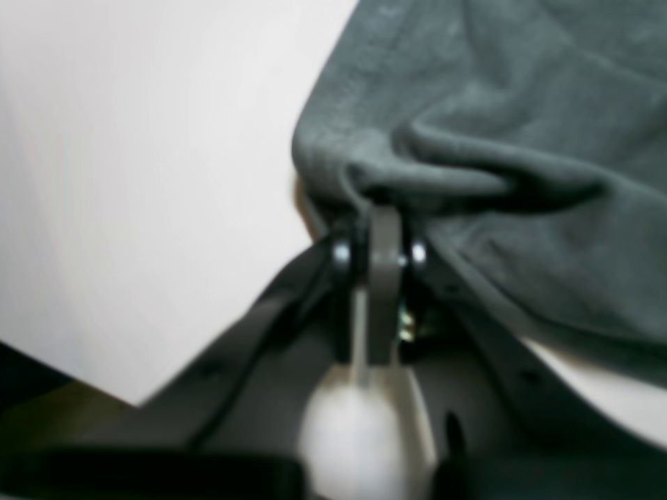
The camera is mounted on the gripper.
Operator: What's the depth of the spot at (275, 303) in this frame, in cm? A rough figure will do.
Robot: Around 8 centimetres.
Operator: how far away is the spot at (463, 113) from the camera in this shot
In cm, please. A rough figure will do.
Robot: It's about 12 centimetres away.
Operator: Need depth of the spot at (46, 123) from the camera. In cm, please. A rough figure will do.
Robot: The depth is 15 centimetres.
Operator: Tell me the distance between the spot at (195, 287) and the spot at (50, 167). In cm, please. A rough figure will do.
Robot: Estimated: 8 centimetres.
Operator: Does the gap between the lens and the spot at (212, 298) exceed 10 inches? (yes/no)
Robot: No.
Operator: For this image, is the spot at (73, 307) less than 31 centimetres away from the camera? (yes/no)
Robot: Yes.
